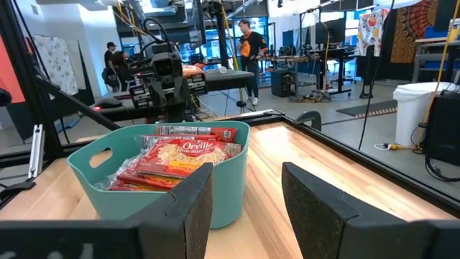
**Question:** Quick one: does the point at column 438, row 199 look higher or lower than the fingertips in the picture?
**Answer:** lower

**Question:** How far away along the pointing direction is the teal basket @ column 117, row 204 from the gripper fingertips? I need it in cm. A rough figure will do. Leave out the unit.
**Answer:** 18

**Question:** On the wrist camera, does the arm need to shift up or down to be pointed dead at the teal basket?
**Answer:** down

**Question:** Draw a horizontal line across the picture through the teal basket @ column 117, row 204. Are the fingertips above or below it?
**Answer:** above

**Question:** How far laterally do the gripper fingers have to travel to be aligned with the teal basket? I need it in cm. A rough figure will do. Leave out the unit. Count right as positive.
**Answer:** -17

